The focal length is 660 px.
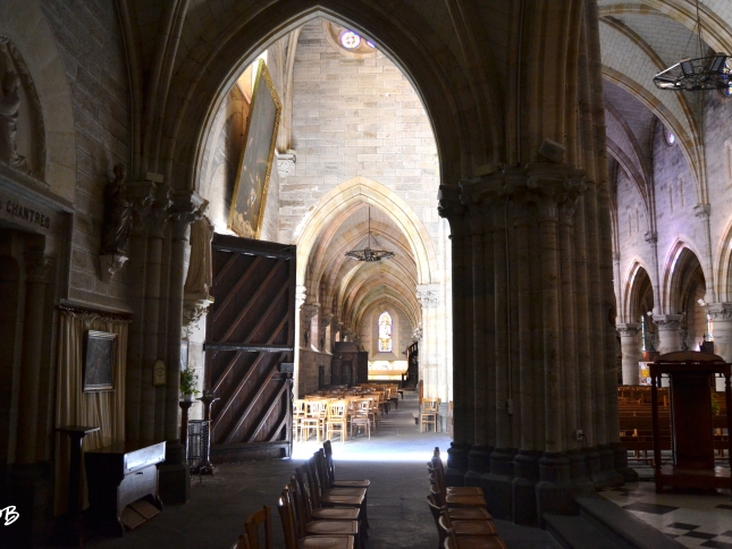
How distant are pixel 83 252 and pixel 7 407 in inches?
77.4

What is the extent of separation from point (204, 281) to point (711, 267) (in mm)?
19486

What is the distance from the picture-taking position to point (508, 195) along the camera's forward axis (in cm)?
821

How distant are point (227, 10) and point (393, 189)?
12.1 m

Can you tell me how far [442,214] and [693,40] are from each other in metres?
16.2

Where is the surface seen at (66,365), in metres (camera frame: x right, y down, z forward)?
(-3.19, 0.97, 7.05)

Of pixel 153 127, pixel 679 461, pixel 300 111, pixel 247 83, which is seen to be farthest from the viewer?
pixel 300 111

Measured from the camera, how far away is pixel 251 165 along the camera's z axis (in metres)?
14.9

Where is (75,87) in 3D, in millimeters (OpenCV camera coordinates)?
(-3298, -2119, 7521)

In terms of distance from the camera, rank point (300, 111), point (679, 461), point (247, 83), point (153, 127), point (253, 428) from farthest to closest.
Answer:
point (300, 111) → point (247, 83) → point (253, 428) → point (153, 127) → point (679, 461)

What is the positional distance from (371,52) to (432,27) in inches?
496

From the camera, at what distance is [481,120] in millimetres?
8819

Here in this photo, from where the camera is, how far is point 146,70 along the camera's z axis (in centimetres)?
919

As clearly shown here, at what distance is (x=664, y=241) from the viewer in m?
27.2

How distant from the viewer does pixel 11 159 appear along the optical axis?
6.29 metres

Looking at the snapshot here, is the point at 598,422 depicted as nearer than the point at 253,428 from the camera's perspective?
Yes

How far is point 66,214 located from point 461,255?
15.9 feet

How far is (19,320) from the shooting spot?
664 centimetres

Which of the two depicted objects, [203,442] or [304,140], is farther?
[304,140]

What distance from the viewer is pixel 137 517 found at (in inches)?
284

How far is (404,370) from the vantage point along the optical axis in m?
54.2

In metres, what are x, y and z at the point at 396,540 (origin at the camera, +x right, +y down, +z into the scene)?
(0.30, 2.61, 6.52)

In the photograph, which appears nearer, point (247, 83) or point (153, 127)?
point (153, 127)
